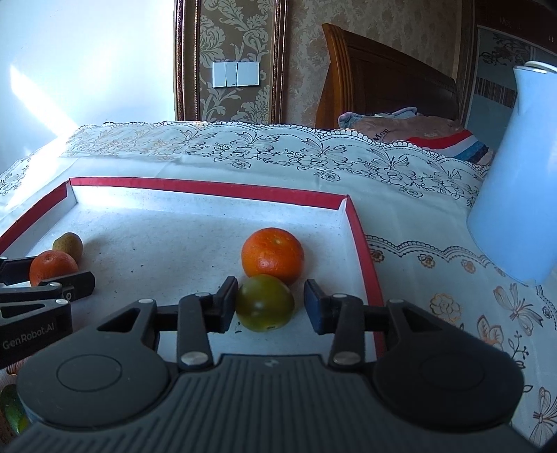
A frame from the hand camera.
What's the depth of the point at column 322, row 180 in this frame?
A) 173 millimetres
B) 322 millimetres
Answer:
B
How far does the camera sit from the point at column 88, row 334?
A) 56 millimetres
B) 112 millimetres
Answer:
A
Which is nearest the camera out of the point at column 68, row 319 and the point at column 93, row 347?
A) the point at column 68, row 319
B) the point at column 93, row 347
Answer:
B
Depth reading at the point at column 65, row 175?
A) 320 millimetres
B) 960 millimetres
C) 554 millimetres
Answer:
A
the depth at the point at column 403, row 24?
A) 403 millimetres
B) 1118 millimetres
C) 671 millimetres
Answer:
B
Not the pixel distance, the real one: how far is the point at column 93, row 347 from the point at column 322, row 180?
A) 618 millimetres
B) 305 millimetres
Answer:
B
